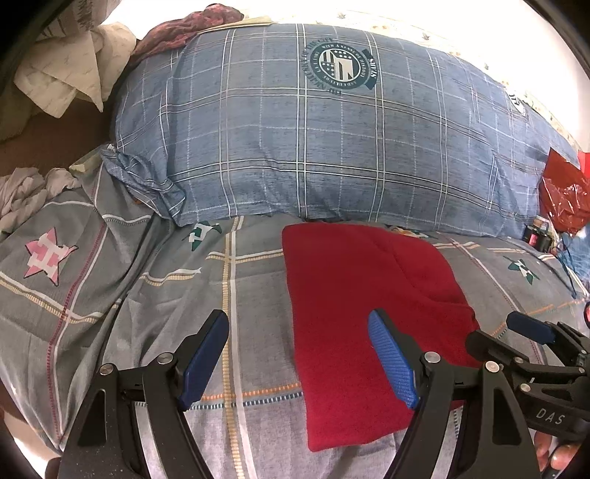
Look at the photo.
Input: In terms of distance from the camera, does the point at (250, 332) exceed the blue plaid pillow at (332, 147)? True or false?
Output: false
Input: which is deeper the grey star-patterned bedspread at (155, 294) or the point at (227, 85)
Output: the point at (227, 85)
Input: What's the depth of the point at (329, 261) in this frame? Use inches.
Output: 9.7 in
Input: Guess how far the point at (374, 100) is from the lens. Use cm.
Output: 35.9 cm
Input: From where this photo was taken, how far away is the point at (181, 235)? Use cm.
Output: 40.3 cm
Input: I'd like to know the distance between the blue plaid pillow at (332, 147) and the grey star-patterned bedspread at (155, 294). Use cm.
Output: 38.4 cm
